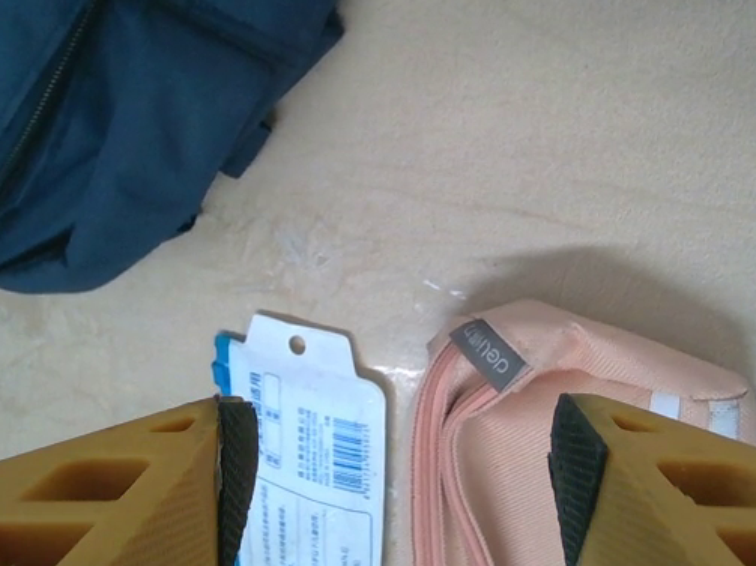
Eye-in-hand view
**If the wrist turned the camera toward the pink pencil pouch at pixel (508,466), would it be turning right or left?**
right

**If the pink pencil pouch at pixel (508,466) is tapped gently on its left side as the camera sees it, so it shifts a bit, are the blue-and-white packet at pixel (313,439) and the pink pencil pouch at pixel (508,466) further apart or closer together afterwards?**
further apart

